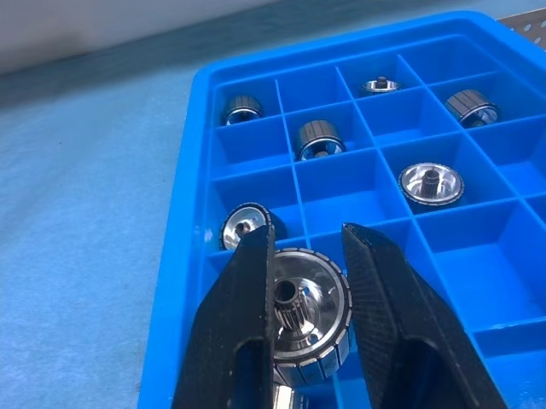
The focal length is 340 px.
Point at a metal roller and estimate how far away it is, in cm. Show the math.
Pixel: (310, 307)
Edge pixels: (312, 251), (312, 383)
Apparent span = 383 - 251 = 132 px
True span ~ 4.1 cm
Distance = focal length * true span / apparent span = 340 * 4.1 / 132 = 10.6 cm
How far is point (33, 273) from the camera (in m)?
0.23
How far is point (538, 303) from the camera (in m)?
0.15
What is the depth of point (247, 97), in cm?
27.0
